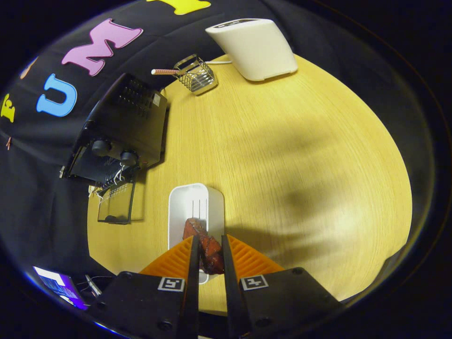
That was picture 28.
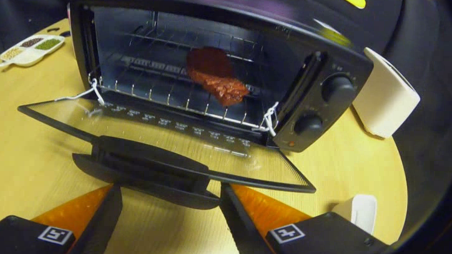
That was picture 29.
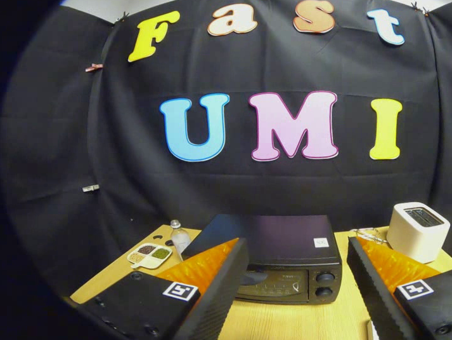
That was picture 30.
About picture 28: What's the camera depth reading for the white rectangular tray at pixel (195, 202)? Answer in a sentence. The white rectangular tray at pixel (195, 202) is at a depth of 0.236 meters.
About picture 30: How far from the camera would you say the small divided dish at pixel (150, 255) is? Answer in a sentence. In camera coordinates, the small divided dish at pixel (150, 255) has a depth of 0.653 meters.
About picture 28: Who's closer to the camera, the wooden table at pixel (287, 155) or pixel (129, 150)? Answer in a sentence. Between the wooden table at pixel (287, 155) and pixel (129, 150), the lens is nearest to the wooden table at pixel (287, 155).
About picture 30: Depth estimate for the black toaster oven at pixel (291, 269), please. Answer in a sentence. The black toaster oven at pixel (291, 269) lies at roughly 0.332 meters from the camera.
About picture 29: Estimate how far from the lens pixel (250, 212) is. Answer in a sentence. The depth of pixel (250, 212) is 0.120 meters.
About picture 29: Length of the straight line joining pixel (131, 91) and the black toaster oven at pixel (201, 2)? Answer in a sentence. A string stretched from pixel (131, 91) to the black toaster oven at pixel (201, 2) would measure 0.169 meters.
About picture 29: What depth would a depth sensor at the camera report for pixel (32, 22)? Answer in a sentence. Measured from the camera, pixel (32, 22) is 0.402 meters away.
